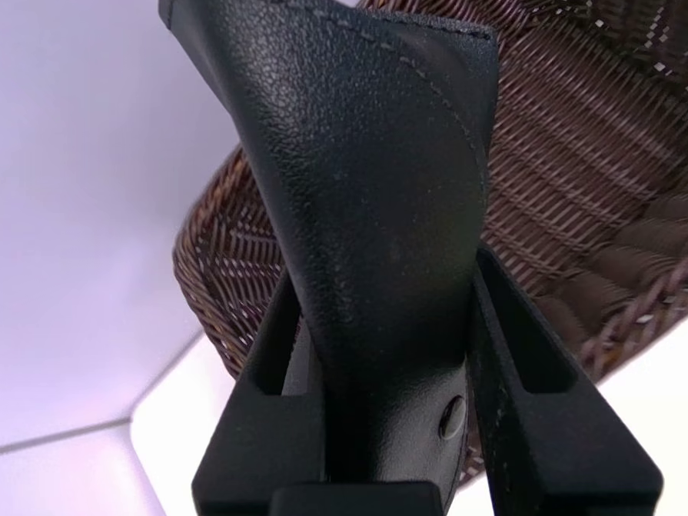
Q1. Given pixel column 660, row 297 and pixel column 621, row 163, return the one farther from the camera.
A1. Pixel column 621, row 163.

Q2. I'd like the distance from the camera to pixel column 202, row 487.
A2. Roughly 6.6 cm.

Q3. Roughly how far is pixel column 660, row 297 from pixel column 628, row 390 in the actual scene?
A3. About 11.2 cm, straight-line.

